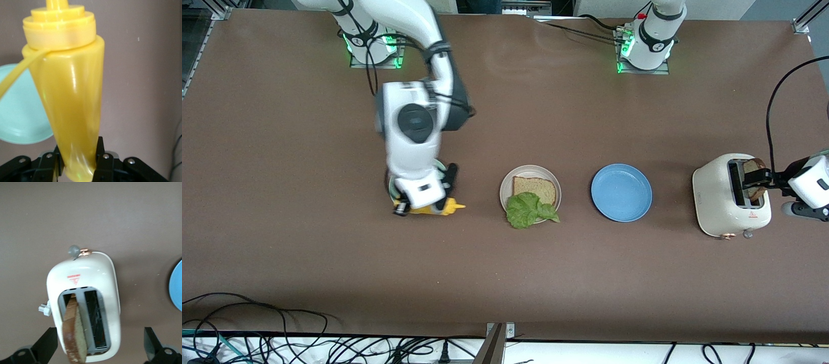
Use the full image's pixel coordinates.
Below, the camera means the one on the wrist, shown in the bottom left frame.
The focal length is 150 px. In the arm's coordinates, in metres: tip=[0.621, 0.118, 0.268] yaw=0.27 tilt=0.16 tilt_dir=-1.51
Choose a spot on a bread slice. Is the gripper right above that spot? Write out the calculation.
Bread slice: pixel (73, 331)
Spot straight below the gripper: (106, 293)
Offset right in the image ≈ -0.052 m
Offset up in the image ≈ -0.044 m
Image right, in the arm's axes = (cos(yaw), sin(yaw)) = (cos(0.27), sin(0.27)) = (0.964, 0.267)
Image up, in the arm's axes = (-sin(yaw), cos(yaw)) = (-0.267, 0.964)
Move = offset right · image right + offset up · image up = -0.052 · (0.964, 0.267) + (-0.044) · (-0.267, 0.964) = (-0.038, -0.056) m
Target = tip + move = (0.621, 0.118) + (-0.038, -0.056) = (0.583, 0.062) m
Distance to move = √((-0.038)² + (-0.056)²) = 0.068 m
Lined up (within 0.02 m)? 0.068 ≥ 0.02, so no
